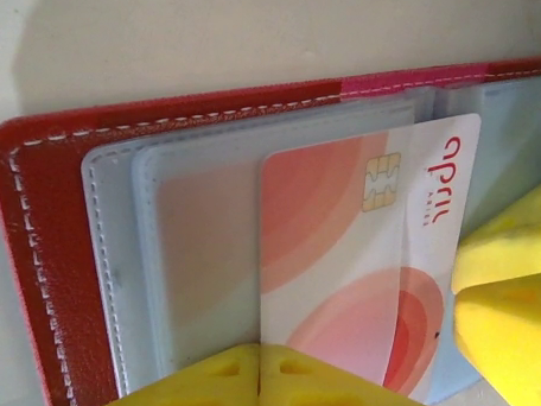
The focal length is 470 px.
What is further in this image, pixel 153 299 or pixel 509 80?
pixel 509 80

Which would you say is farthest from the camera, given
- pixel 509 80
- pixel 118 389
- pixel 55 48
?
pixel 509 80

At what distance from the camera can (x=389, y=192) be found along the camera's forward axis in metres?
0.093

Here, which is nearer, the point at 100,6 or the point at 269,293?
the point at 100,6

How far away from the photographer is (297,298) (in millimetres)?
91

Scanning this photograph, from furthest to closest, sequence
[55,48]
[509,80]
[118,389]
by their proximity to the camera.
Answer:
[509,80] → [118,389] → [55,48]

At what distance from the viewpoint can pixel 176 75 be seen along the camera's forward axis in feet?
0.235

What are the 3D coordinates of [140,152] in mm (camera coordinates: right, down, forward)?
(-19, -7, 66)

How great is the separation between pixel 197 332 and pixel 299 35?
55 millimetres

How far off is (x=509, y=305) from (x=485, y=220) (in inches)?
1.36

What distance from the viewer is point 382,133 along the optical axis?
87 mm

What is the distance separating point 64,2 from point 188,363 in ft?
0.203

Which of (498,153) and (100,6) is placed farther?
(498,153)

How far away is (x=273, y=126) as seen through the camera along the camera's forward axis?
2.95 inches

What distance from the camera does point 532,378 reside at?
87mm

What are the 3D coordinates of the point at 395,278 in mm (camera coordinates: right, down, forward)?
(28, 17, 105)

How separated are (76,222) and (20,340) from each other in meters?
0.024

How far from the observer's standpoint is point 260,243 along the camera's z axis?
0.082 m

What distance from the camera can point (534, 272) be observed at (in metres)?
0.111

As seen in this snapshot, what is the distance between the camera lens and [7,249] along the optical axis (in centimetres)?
6.8

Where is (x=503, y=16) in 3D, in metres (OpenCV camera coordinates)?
(0.052, -0.042, 0.105)

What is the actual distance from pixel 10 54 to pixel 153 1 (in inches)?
0.82

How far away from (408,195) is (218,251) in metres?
0.043
